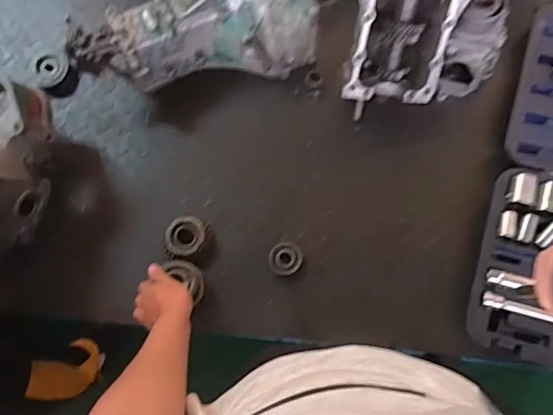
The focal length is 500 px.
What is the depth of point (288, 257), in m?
0.769
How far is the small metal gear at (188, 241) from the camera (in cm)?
79.0
